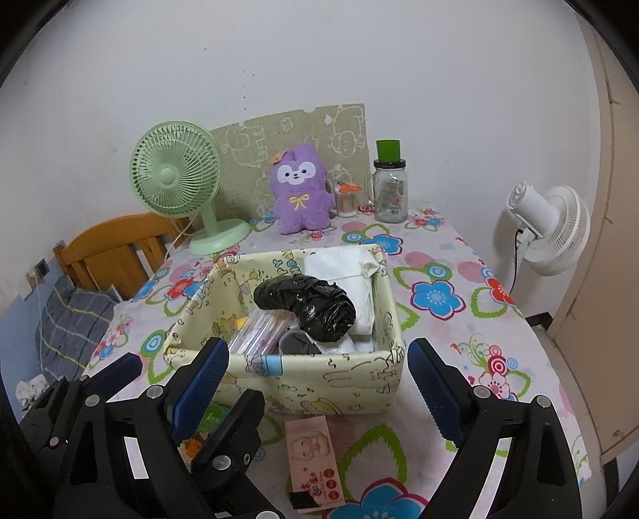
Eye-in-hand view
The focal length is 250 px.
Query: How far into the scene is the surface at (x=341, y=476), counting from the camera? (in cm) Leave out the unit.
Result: 16.0
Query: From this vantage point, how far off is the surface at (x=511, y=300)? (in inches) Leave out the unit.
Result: 11.4
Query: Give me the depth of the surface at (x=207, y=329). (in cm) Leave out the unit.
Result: 24.2
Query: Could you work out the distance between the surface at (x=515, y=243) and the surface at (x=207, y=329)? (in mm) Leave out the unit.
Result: 766
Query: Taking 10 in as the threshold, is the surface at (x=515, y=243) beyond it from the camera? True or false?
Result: true
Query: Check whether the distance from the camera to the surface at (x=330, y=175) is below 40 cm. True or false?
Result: false
